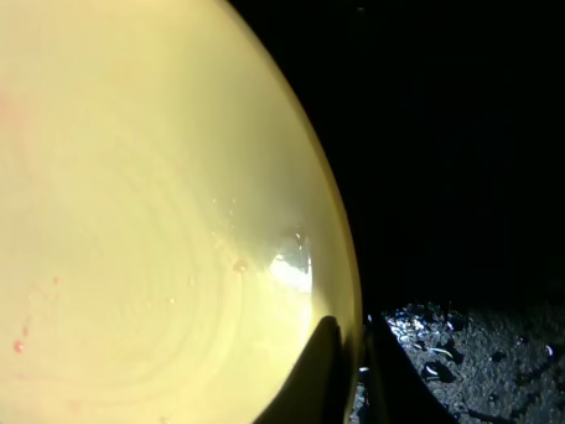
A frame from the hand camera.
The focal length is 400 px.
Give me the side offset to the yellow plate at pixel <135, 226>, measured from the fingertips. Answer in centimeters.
Around 5.9 cm to the left.
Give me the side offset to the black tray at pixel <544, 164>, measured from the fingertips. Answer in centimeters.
Around 4.5 cm to the right.
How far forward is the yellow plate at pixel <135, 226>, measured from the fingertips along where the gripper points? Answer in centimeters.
About 2.9 cm, forward only.
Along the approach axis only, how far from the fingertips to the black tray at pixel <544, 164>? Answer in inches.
Approximately 0.5 in.
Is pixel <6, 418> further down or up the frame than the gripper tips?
Pixel <6, 418> is further down in the frame.
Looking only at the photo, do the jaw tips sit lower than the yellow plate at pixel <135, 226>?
Yes.
